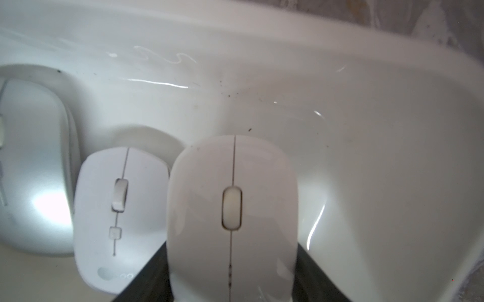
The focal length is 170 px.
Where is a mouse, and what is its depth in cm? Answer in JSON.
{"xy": [232, 201], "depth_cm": 6.8}
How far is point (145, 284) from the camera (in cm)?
6.2
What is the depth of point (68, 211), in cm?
10.5
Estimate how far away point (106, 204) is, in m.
0.093
